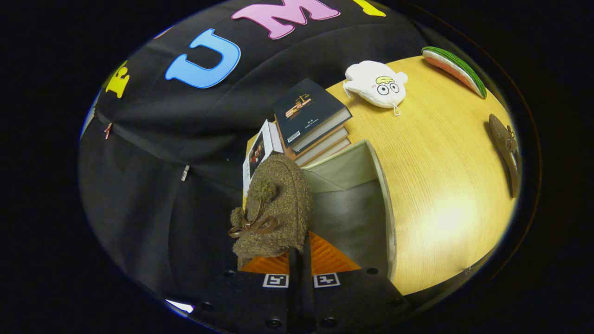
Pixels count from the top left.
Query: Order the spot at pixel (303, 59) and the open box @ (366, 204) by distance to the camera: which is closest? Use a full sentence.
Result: The nearer to the camera, of the spot at pixel (303, 59) and the open box @ (366, 204), is the open box @ (366, 204).
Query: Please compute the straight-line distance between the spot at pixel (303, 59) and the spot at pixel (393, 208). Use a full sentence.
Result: A straight line from the spot at pixel (303, 59) to the spot at pixel (393, 208) would be 68.2 cm long.
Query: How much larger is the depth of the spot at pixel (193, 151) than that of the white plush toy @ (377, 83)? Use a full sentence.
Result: The additional distance from the camera to the spot at pixel (193, 151), beyond the white plush toy @ (377, 83), is 47.7 cm.
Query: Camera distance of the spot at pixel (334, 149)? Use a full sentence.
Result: The spot at pixel (334, 149) is at a depth of 39.3 cm.
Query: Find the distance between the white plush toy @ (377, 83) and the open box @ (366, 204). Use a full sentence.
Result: The white plush toy @ (377, 83) and the open box @ (366, 204) sit about 33.8 cm from each other.
